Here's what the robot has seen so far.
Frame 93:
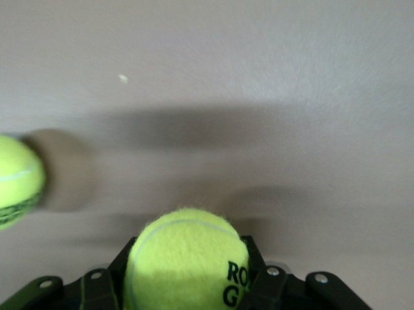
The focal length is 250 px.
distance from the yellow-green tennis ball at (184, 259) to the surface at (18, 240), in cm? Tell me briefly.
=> ~18.5 centimeters
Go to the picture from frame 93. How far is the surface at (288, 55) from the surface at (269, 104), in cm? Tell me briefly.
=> ~3.2 centimeters
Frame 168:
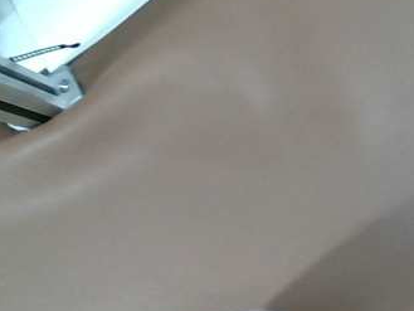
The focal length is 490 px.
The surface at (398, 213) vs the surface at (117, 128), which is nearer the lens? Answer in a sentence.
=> The surface at (398, 213) is in front.
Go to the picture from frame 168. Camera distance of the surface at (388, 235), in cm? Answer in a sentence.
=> That's 38.7 centimeters.
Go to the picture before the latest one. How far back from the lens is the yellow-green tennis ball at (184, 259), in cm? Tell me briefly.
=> Somewhere near 11.1 centimeters.
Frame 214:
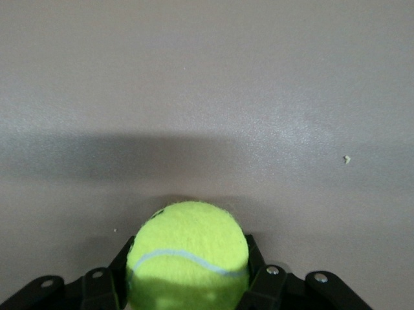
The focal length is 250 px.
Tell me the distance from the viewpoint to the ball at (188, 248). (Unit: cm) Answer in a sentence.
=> That's 11.6 centimeters.
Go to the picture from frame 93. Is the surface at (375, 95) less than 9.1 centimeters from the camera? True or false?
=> False
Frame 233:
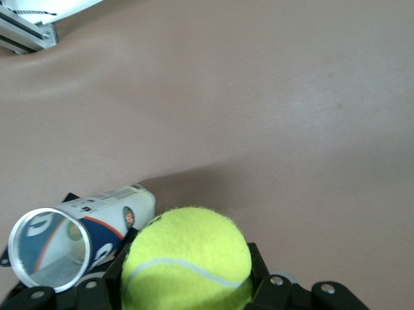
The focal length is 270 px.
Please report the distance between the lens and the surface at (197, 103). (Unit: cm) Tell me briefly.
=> Somewhere near 41.7 centimeters.
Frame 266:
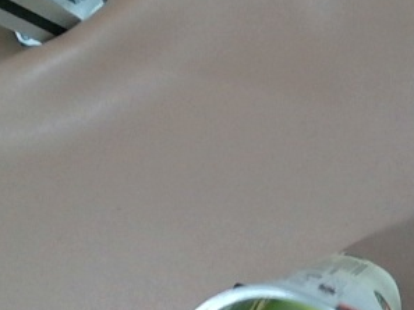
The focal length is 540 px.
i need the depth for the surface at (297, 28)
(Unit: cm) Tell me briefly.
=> Around 38.9 centimeters.
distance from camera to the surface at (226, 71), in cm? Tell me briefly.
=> Approximately 40.6 centimeters.
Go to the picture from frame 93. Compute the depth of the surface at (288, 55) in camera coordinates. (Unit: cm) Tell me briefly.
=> About 15.9 centimeters.
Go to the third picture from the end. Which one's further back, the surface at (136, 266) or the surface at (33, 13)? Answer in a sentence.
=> The surface at (33, 13) lies farther out.
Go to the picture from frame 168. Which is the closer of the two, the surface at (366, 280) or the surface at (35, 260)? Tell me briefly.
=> the surface at (366, 280)
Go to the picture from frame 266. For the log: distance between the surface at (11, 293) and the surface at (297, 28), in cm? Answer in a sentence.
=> The distance is about 31.0 centimeters.
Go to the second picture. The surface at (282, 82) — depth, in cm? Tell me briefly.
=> Maybe 43.1 centimeters.
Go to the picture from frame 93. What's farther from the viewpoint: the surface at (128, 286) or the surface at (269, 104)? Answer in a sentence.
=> The surface at (269, 104) is the more distant one.
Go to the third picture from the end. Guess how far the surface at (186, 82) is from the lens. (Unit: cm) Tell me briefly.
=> Roughly 16.1 centimeters.
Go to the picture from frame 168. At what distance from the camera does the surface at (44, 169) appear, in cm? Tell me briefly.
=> Depth: 48.6 centimeters.
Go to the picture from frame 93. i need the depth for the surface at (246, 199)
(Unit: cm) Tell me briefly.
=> 18.1 centimeters, roughly.
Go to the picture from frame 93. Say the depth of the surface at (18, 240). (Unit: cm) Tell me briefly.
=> Somewhere near 21.3 centimeters.
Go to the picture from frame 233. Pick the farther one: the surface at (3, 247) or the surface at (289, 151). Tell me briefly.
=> The surface at (3, 247), I'd say.
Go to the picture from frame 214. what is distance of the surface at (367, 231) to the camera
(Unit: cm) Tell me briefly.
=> About 16.8 centimeters.
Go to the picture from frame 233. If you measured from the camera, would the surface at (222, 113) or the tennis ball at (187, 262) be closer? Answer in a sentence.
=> The closer one is the tennis ball at (187, 262).
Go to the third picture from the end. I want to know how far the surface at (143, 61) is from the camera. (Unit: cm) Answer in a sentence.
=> The surface at (143, 61) sits about 15.9 centimeters away.
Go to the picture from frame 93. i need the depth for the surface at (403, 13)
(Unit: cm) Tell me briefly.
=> 14.7 centimeters or so.
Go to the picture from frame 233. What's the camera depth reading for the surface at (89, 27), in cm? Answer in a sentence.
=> The surface at (89, 27) sits about 43.3 centimeters away.
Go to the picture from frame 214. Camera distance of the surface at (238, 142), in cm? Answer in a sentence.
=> It's about 16.3 centimeters away.
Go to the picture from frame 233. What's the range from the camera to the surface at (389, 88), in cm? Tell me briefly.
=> Roughly 38.3 centimeters from the viewpoint.
